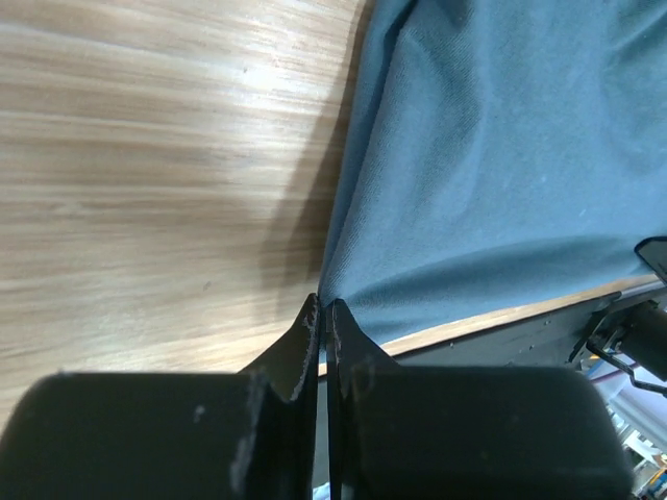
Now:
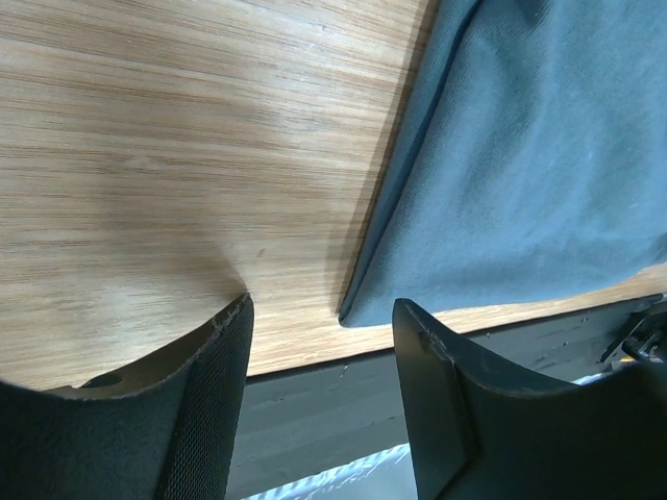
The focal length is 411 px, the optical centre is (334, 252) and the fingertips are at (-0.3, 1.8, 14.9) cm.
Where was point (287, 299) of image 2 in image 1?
[239, 328]
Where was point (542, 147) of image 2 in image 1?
[491, 164]
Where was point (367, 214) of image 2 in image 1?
[312, 240]
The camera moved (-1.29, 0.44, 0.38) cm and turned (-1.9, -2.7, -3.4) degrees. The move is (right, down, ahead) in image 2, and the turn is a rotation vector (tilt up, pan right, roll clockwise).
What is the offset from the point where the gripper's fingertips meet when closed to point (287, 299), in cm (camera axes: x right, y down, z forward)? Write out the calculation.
Same point in image 1: (239, 328)
Lens distortion: small
With the camera's turn undone = (239, 328) rotated by (1.9, 2.7, 3.4) degrees = (256, 308)
Parallax in x = 256 - 287 = -31 px
Pixels from centre = 256 - 334 = -78 px
Depth = (focal length × move right - pixels from centre × move ahead) / parallax = (411 × (-1.29) - (-78) × 0.38) / (-31) = (-530.19 - (-29.64)) / (-31) = -500.55 / (-31) = 16.1 cm
Right of the camera = (x - centre x) × depth / focal length = (287 - 334) × 16.1 / 411 = -1.8 cm
Down from the camera = (y - centre y) × depth / focal length = (299 - 252) × 16.1 / 411 = 1.8 cm
From the fingertips = (right, down, depth) - fingertips = (-1.8, 1.8, 16.1) - (-0.3, 1.8, 14.9) = (-1.5, 0.0, 1.2) cm
If I closed now, would that point be between the fingertips? maybe
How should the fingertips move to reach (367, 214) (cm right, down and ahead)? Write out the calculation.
Same point in image 1: (312, 240)
Lens distortion: small
With the camera's turn undone = (312, 240) rotated by (1.9, 2.7, 3.4) degrees = (333, 226)
Parallax in x = 333 - 367 = -34 px
Pixels from centre = 333 - 334 = -1 px
Depth = (focal length × move right - pixels from centre × move ahead) / parallax = (411 × (-1.29) - (-1) × 0.38) / (-34) = (-530.19 - (-0.38)) / (-34) = -529.81 / (-34) = 15.6 cm
Right of the camera = (x - centre x) × depth / focal length = (367 - 334) × 15.6 / 411 = 1.3 cm
Down from the camera = (y - centre y) × depth / focal length = (214 - 252) × 15.6 / 411 = -1.4 cm
From the fingertips = (right, down, depth) - fingertips = (1.3, -1.4, 15.6) - (-0.3, 1.8, 14.9) = (1.6, -3.2, 0.7) cm
If I closed now, would that point be between the fingertips? no
